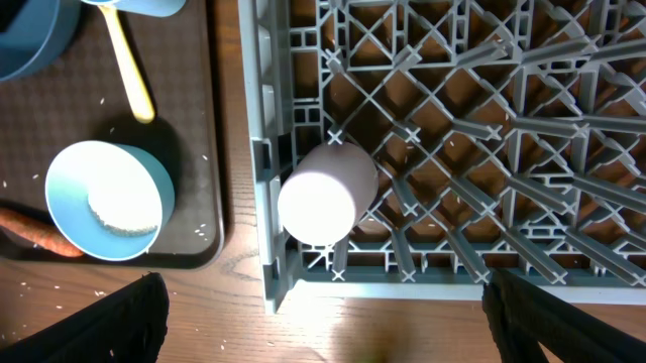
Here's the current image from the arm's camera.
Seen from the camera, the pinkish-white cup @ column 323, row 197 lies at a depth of 226mm.
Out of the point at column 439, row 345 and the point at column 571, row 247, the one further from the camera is the point at column 439, row 345.
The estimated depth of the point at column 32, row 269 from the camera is 401mm.
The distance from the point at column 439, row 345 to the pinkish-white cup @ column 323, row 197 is 256mm.
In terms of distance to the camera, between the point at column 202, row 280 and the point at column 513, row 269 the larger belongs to the point at column 202, row 280.
